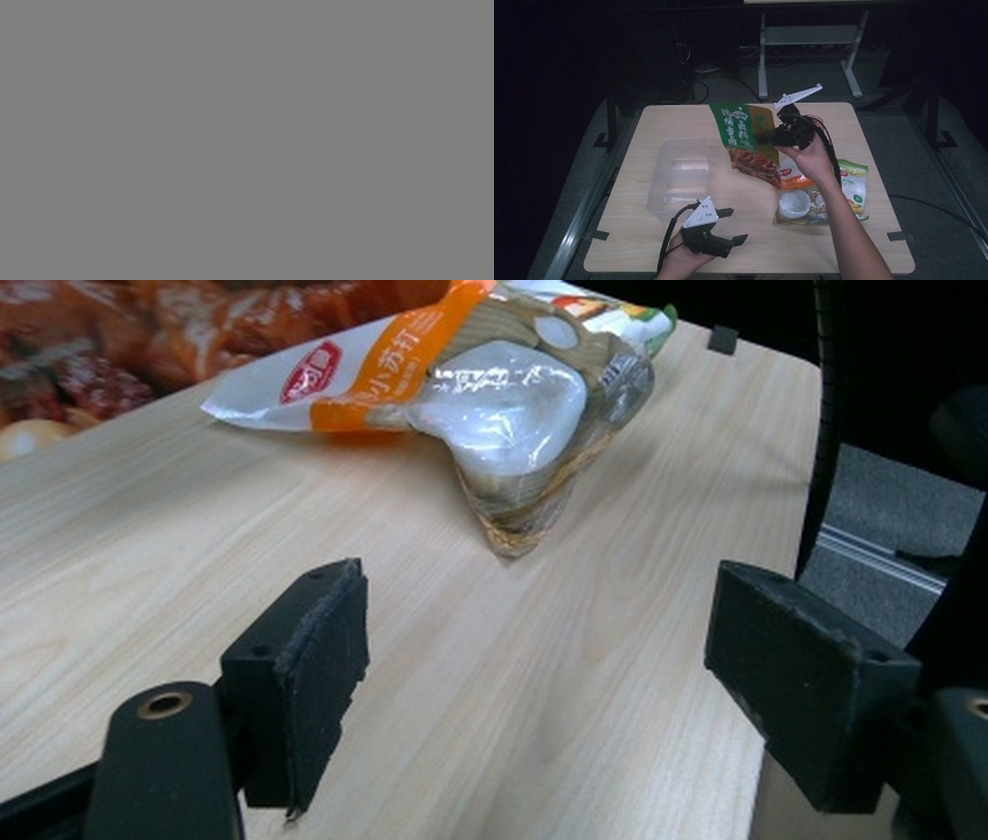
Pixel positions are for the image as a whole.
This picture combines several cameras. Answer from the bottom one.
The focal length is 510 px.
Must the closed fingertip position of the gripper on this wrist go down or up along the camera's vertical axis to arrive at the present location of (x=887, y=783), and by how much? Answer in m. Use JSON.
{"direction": "down", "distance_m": 0.025}

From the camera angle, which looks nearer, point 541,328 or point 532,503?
point 532,503

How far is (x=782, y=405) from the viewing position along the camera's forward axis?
35.1 cm

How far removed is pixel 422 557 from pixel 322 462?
3.19 inches

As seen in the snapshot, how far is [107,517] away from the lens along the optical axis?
220 millimetres

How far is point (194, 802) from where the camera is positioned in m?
0.049

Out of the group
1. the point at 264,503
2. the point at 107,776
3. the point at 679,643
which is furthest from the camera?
the point at 264,503

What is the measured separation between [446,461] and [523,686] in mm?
134

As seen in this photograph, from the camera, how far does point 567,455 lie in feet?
0.761

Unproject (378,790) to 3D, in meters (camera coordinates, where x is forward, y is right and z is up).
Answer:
(0.159, -0.036, -0.073)

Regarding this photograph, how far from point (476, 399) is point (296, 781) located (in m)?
0.198

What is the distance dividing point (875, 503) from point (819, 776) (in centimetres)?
157.4

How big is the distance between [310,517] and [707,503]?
203mm

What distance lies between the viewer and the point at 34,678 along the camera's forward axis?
171 millimetres

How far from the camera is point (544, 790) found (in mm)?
164

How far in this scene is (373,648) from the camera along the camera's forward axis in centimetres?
19.3

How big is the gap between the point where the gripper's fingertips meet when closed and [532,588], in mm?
107

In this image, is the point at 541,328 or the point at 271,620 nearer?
the point at 271,620

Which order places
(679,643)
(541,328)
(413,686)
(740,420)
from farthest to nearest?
(740,420)
(541,328)
(679,643)
(413,686)

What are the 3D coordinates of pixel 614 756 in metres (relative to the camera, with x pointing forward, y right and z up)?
(0.174, 0.042, -0.068)

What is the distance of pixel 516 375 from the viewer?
0.240 m

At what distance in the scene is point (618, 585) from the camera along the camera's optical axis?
0.226 meters

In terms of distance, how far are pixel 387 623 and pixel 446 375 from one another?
124 mm

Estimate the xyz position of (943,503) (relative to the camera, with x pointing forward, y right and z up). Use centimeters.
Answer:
(134.2, 121.0, 15.0)

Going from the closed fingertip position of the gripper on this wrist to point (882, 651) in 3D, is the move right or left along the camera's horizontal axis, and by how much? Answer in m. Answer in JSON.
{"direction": "right", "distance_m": 0.043}

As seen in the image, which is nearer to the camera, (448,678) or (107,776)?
(107,776)

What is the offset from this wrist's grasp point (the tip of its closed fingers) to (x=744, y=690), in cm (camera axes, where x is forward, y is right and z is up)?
(-2.1, 3.5, -1.7)
